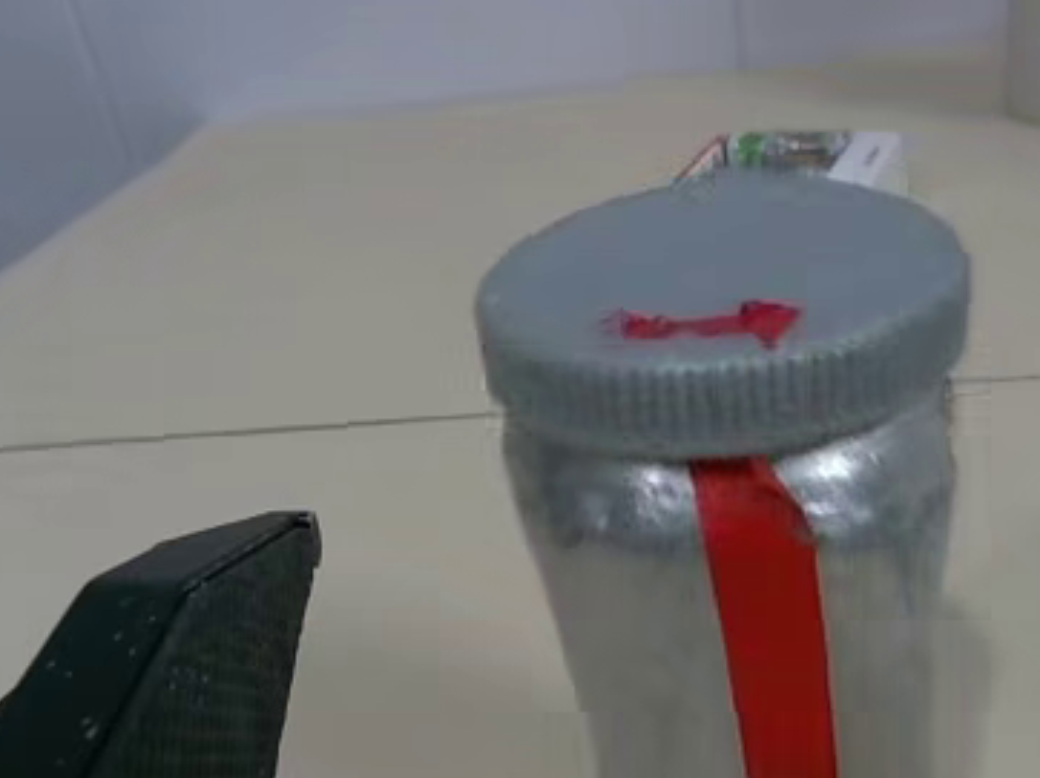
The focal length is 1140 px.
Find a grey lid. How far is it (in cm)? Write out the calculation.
Location: (607, 360)
Edges: (478, 325), (966, 304)
Size in pixels = √((966 − 478)² + (325 − 304)²) = 488 px
Actual size ≈ 4.8 cm
Distance from the camera = focal length × actual size / size in pixels = 1140 × 4.8 / 488 = 11.2 cm
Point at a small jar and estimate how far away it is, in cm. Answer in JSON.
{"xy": [722, 354], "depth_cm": 10.1}
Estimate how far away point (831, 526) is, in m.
0.106
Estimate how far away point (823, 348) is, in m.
0.101
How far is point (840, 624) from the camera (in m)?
0.110
